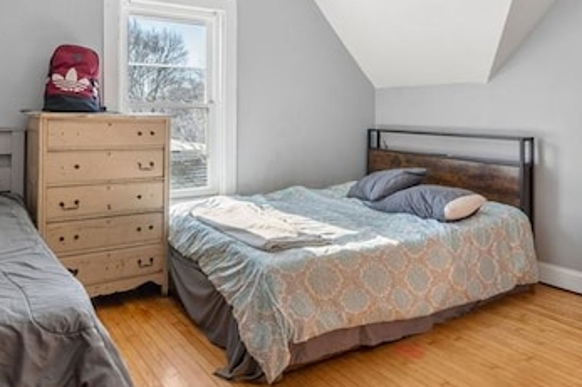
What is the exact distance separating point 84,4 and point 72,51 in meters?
0.46

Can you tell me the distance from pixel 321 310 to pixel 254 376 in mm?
399

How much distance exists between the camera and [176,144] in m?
3.81

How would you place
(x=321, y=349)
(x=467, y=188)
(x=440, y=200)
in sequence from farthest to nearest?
(x=467, y=188) > (x=440, y=200) > (x=321, y=349)

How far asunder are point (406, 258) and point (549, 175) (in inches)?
55.0

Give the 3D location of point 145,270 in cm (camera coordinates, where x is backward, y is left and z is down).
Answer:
(-322, 88, 45)

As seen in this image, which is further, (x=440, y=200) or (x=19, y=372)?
(x=440, y=200)

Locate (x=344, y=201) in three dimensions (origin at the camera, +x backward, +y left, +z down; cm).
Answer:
(-368, -39, 5)

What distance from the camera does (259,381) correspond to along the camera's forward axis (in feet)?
7.67

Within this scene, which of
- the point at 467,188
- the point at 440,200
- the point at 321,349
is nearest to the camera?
the point at 321,349

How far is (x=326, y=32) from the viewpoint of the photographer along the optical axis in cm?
433

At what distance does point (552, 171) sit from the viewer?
3328mm

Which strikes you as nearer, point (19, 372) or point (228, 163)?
point (19, 372)

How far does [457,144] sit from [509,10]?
114cm

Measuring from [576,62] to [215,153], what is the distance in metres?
2.56

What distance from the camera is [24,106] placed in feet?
10.4

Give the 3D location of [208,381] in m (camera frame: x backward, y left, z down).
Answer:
(-2.35, 0.35, 0.80)

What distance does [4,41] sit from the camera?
3.06 m

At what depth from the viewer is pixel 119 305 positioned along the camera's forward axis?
10.5ft

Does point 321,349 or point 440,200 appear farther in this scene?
point 440,200

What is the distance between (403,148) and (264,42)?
1499mm

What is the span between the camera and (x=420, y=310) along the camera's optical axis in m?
2.68

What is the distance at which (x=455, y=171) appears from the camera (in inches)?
149
